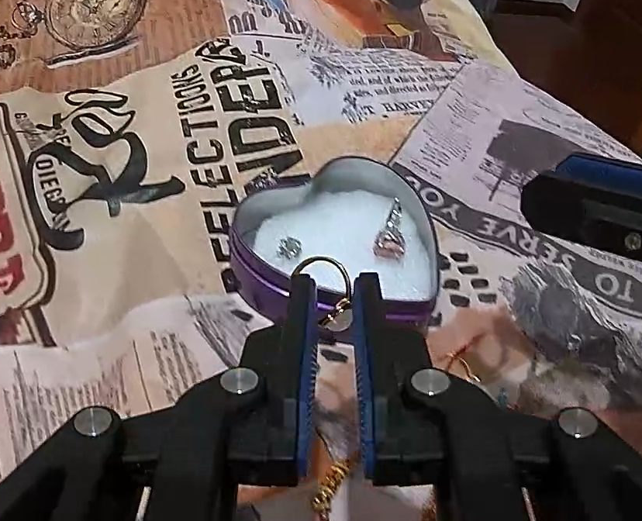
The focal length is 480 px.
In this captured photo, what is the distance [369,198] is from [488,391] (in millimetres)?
115

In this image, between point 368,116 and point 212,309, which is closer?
point 212,309

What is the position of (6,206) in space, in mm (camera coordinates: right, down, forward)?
(-189, -23, 240)

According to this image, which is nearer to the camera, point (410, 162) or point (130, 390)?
point (130, 390)

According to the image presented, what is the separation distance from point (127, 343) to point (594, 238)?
0.603 feet

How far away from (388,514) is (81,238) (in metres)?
0.196

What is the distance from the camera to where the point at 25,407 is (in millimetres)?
178

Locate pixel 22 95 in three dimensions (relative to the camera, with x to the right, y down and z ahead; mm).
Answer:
(-293, -145, 377)

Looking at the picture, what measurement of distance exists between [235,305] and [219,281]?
0.050ft

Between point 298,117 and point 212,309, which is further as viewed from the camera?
point 298,117

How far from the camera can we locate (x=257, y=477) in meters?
0.073

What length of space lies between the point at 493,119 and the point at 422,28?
1.090 feet

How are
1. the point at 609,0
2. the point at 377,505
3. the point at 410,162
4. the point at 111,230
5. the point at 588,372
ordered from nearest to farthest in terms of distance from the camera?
the point at 377,505 < the point at 588,372 < the point at 111,230 < the point at 410,162 < the point at 609,0

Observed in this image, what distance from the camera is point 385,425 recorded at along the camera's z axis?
0.078 m

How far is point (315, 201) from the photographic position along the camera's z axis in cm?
24.1

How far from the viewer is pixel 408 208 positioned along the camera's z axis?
0.779ft

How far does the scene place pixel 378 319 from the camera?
0.104 m

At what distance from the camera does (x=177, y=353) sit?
196 mm

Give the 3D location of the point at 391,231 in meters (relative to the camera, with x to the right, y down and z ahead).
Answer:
(0.034, -0.014, 0.230)

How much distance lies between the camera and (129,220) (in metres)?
0.238

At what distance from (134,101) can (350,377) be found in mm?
255

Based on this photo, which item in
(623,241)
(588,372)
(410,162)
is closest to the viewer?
(623,241)

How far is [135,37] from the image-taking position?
1.487 ft
